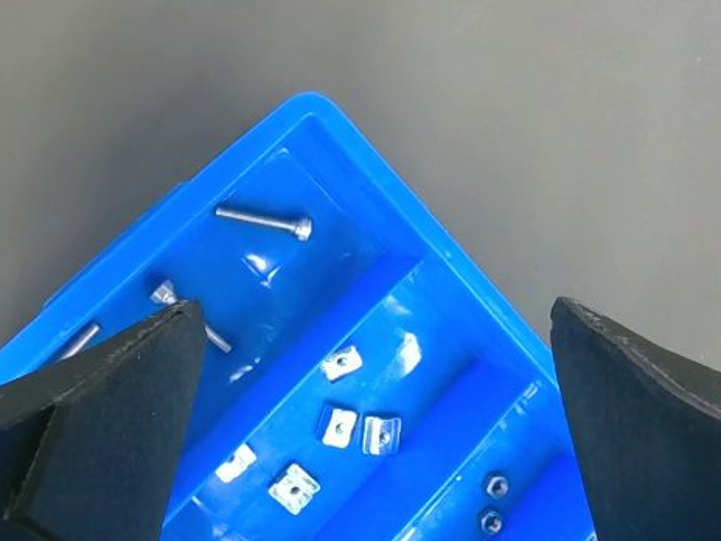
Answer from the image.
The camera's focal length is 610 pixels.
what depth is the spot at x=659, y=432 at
I'd estimate 9.1 centimetres.
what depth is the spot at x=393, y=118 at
I'd estimate 33.2 centimetres.
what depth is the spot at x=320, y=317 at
I'd estimate 32.1 centimetres.
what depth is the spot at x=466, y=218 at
I'd estimate 34.7 centimetres.
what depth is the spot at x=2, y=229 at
I'd estimate 28.5 centimetres.
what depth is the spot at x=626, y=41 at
I'd estimate 37.0 centimetres.
